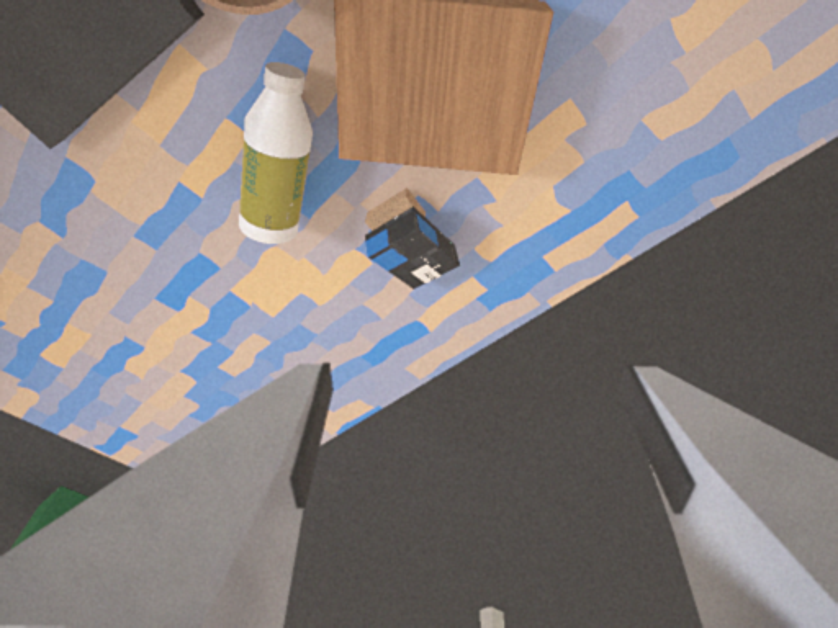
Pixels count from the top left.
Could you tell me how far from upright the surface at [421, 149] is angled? 90 degrees
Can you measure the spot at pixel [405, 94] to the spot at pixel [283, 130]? 10.0 cm
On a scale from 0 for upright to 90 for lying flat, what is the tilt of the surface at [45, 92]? 90 degrees
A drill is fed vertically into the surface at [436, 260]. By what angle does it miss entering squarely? 22 degrees
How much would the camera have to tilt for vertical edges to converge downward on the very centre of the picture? 41 degrees
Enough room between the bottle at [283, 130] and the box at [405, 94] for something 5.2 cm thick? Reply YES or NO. NO
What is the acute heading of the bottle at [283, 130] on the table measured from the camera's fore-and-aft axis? 13 degrees
